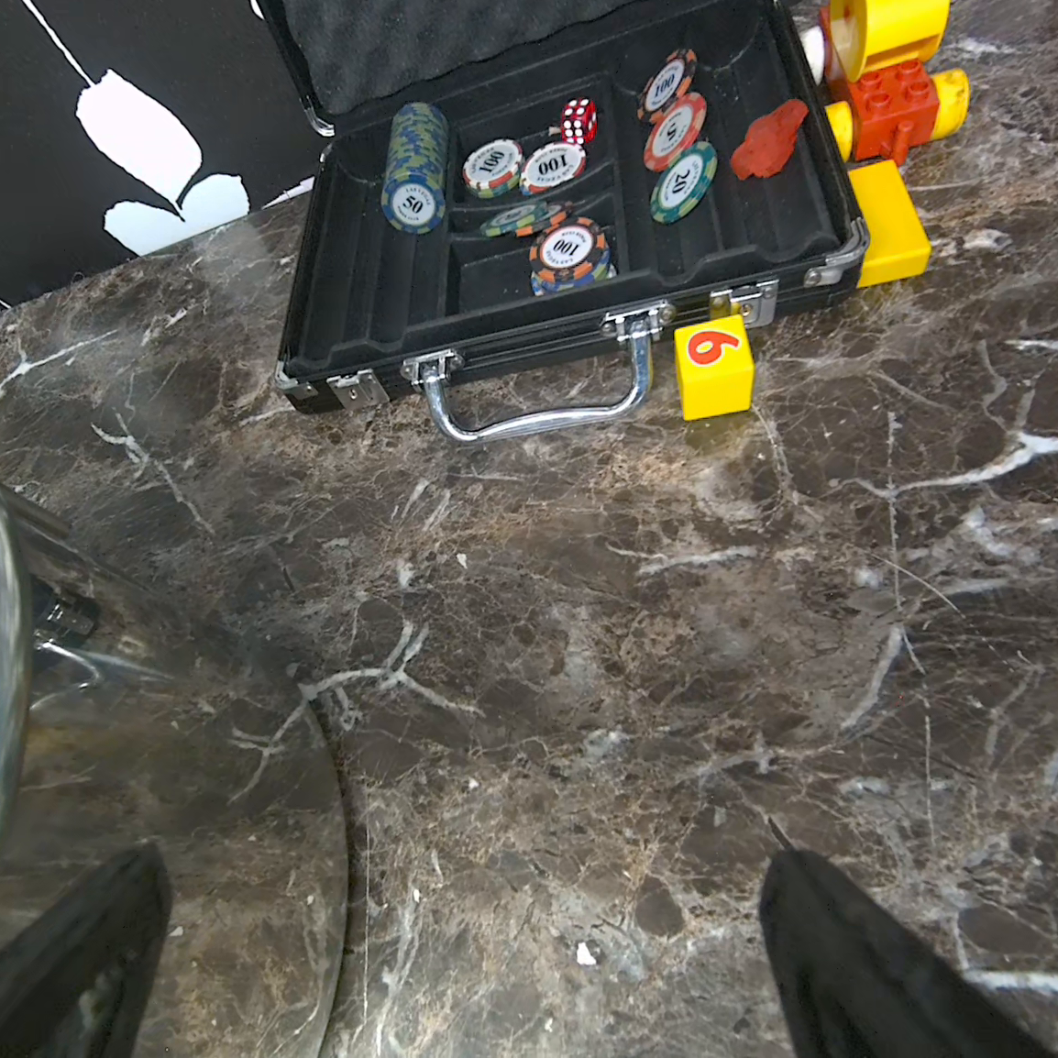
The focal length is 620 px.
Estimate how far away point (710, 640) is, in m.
0.242
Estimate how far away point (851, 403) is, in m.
0.260
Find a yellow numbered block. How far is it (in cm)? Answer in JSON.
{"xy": [896, 258], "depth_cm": 25.9}
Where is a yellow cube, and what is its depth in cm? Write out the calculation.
Pixel: (712, 349)
Opposite edges: (677, 374), (754, 360)
Size in pixels = sqrt((754 - 677)^2 + (374 - 360)^2) = 78 px
True size ≈ 3.0 cm
Depth = focal length * true size / size in pixels = 620 * 3.0 / 78 = 23.8 cm
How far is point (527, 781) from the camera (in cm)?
24.1
